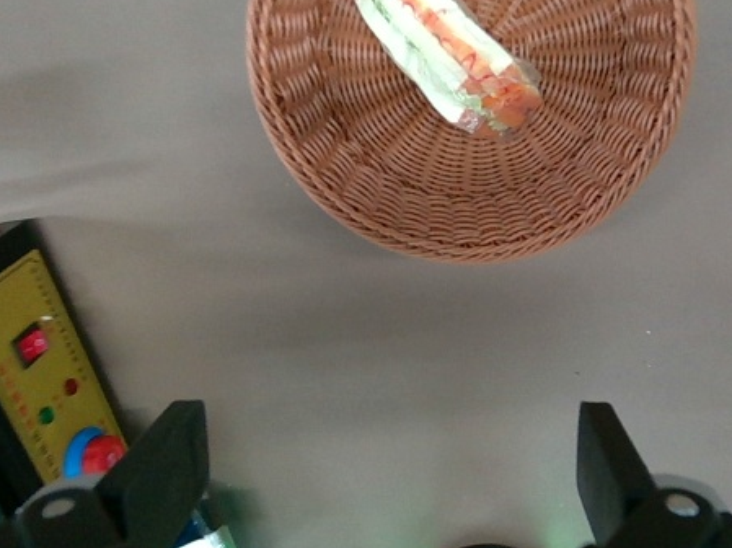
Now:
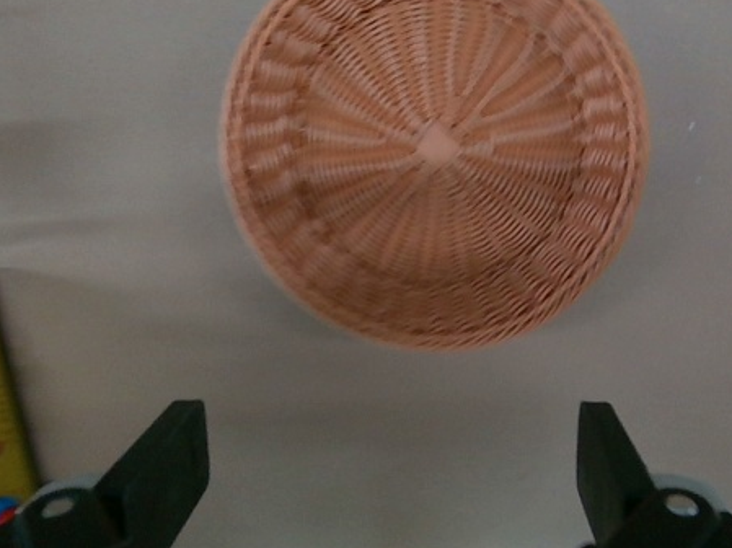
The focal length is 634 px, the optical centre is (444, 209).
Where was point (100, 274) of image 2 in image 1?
[144, 214]
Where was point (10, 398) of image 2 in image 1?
[78, 339]
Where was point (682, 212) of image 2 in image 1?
[729, 101]
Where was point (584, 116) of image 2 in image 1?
[624, 7]
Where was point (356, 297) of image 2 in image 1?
[401, 216]
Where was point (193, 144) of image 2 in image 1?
[218, 74]
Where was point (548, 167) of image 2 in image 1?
[588, 65]
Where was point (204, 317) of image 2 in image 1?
[251, 247]
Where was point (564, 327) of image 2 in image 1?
[611, 228]
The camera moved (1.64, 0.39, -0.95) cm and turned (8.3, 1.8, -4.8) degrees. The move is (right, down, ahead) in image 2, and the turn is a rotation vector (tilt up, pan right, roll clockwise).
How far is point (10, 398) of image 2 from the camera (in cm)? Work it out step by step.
In image 1: (78, 339)
Lens distortion: small
Without the rotation = (78, 339) rotated by (-8.3, -1.8, 4.8) degrees = (22, 407)
Parallax in x = 22 - 10 = 12 px
Pixels from centre = 22 - 444 = -422 px
Depth = (focal length * move right - pixels from centre * move ahead) / parallax = (634 * 1.64 - (-422) * (-0.95)) / 12 = (1039.76 - 400.9) / 12 = 638.86 / 12 = 53.2 cm
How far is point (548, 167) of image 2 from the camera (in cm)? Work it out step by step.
In image 1: (588, 65)
Lens distortion: small
Without the rotation = (588, 65) rotated by (-8.3, -1.8, 4.8) degrees = (572, 171)
Parallax in x = 572 - 548 = 24 px
Pixels from centre = 572 - 444 = 128 px
Depth = (focal length * move right - pixels from centre * move ahead) / parallax = (634 * 1.64 - 128 * (-0.95)) / 24 = (1039.76 - (-121.6)) / 24 = 1161.36 / 24 = 48.4 cm
